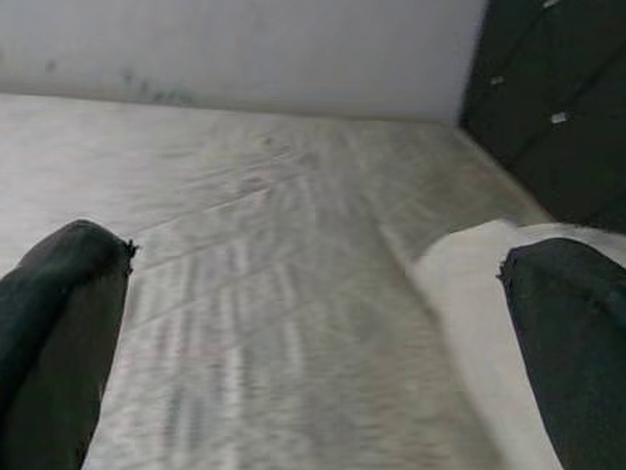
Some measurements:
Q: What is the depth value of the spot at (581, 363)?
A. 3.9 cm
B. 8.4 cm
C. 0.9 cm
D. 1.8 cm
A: B
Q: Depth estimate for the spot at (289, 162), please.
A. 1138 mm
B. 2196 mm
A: A
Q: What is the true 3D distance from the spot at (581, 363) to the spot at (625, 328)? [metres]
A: 0.011 m
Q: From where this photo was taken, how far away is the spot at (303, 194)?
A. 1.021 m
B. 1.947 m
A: A
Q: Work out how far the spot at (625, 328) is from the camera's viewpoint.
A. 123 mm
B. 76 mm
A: B
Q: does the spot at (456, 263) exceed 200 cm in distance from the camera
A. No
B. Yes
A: A
